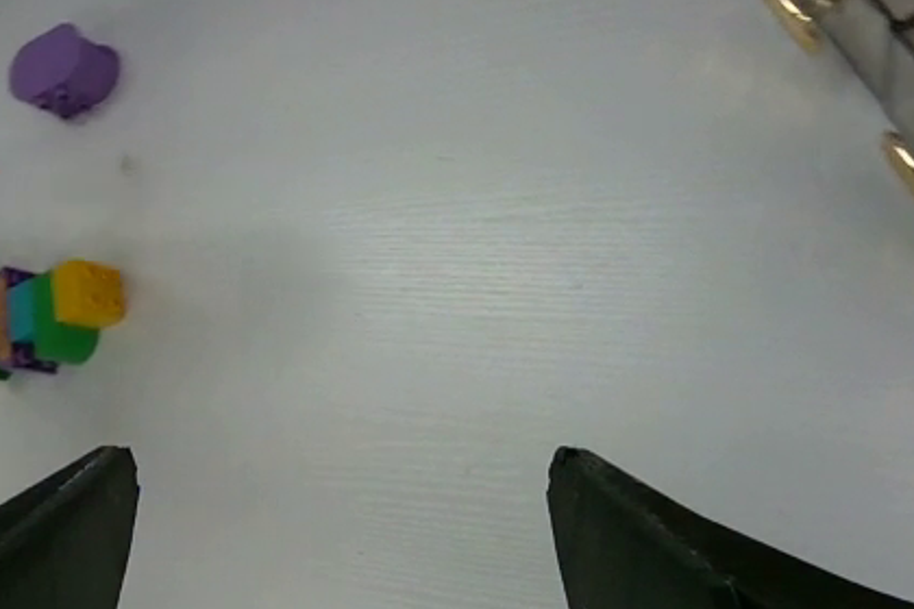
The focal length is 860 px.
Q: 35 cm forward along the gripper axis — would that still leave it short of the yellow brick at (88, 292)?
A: no
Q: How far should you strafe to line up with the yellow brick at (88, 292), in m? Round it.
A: Probably 0.14 m left.
